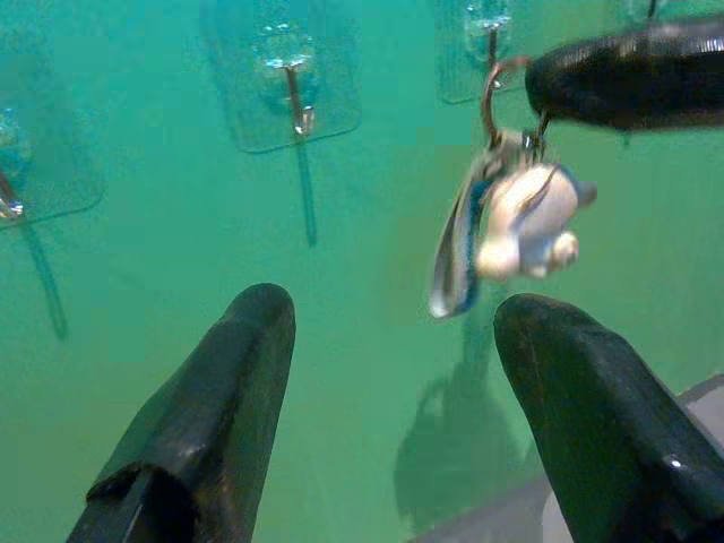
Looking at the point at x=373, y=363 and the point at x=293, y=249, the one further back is the point at x=373, y=363.
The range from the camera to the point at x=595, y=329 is 7.6 centimeters.
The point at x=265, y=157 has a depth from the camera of 17.6 centimeters.
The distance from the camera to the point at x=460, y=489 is 31.2 centimeters.
